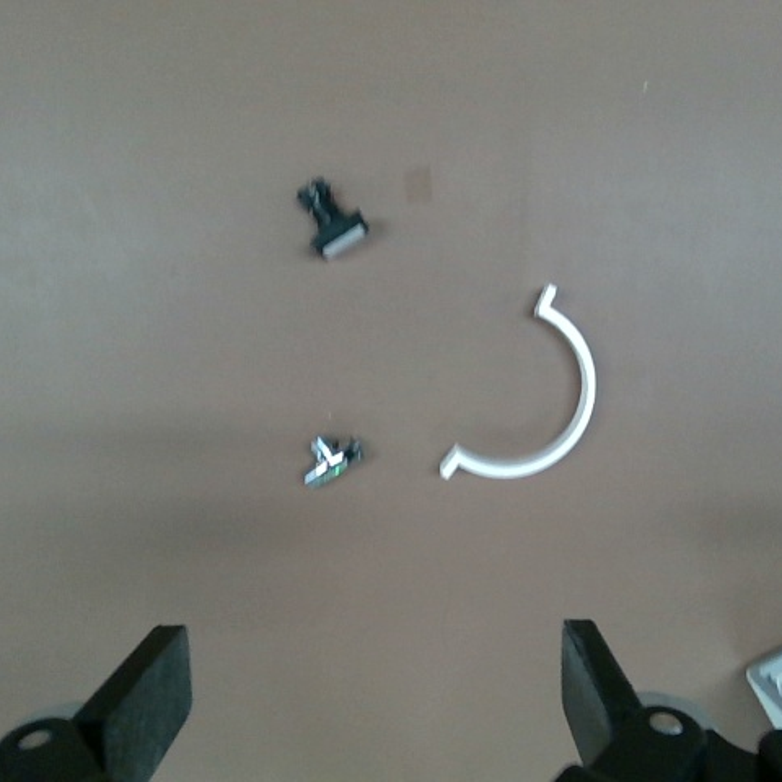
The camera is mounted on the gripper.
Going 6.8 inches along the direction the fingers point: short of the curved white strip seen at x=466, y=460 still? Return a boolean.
true

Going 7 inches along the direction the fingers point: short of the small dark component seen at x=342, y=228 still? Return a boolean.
true

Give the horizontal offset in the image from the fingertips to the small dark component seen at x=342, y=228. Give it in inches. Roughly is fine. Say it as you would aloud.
left two inches

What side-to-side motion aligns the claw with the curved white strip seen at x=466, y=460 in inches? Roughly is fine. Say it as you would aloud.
right two inches

